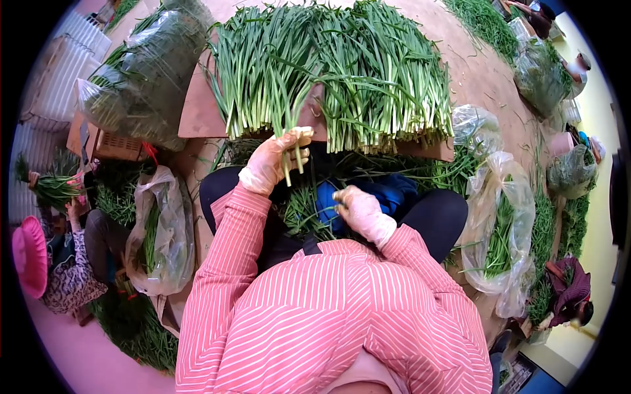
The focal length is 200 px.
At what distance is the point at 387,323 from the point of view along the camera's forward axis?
172 mm

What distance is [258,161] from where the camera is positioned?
11.94 inches

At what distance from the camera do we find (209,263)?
28.3 cm

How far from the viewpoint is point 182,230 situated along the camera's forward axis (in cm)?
71.7

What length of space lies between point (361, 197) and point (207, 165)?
2.372 feet

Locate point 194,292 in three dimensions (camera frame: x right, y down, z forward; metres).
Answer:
(-0.190, 0.143, 0.244)

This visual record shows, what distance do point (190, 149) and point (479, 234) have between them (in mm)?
1347

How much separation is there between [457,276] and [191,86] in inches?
55.15

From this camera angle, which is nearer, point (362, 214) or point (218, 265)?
point (218, 265)

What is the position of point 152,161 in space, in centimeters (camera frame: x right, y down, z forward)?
(-88.0, -20.4, 78.9)

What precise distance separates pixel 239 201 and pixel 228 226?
1.70 inches

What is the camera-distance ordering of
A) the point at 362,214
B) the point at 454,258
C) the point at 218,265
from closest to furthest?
the point at 218,265, the point at 362,214, the point at 454,258

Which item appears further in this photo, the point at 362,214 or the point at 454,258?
the point at 454,258

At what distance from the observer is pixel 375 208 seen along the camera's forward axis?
0.38 meters

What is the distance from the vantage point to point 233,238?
11.47 inches

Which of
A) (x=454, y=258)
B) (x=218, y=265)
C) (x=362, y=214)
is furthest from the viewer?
(x=454, y=258)

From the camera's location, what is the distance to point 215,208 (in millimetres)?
322

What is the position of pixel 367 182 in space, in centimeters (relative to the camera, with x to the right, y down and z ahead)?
(14.2, -4.8, 56.7)

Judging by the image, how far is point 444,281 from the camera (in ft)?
0.95

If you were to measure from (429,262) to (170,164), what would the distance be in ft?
3.58

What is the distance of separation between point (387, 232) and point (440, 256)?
8.02 inches

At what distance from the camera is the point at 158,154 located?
31.05 inches
